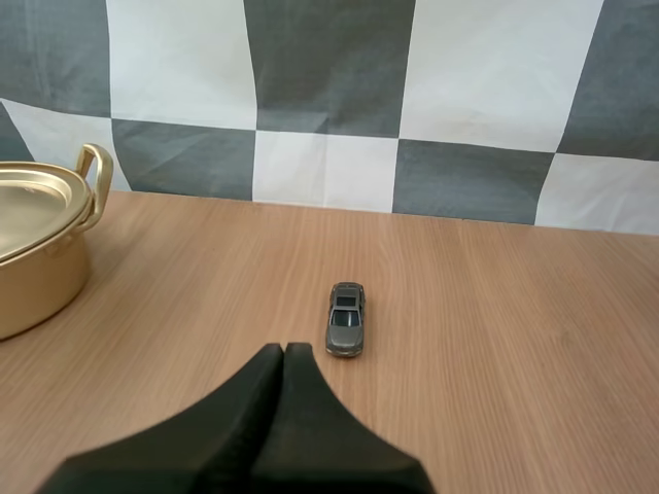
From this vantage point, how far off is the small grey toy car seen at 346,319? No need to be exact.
Roughly 278 mm from the viewpoint.

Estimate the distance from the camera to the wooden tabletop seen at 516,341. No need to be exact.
Estimated at 294 mm.

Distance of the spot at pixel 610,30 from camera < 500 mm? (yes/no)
Yes

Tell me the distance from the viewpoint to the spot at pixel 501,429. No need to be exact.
235 mm or so.

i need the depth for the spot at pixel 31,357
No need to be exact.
263 mm or so.

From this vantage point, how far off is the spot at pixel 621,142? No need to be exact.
About 378 mm.

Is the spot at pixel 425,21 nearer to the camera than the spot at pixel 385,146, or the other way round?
The spot at pixel 425,21 is closer.

